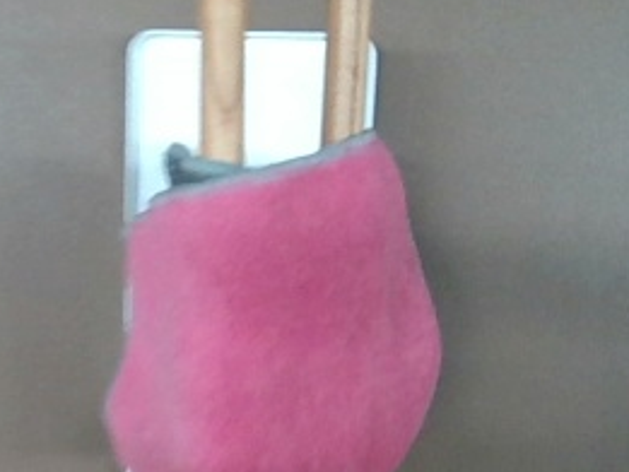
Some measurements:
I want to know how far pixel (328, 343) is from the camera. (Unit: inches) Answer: Depth: 12.4 inches.
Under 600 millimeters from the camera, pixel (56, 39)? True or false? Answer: true
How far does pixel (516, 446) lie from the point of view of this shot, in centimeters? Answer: I'd say 45.1 centimeters.
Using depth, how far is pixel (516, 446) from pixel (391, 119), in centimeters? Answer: ~16.3 centimeters
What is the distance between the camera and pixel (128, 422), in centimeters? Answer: Its depth is about 31.3 centimeters.
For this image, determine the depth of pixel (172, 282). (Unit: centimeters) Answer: About 29.6 centimeters from the camera.
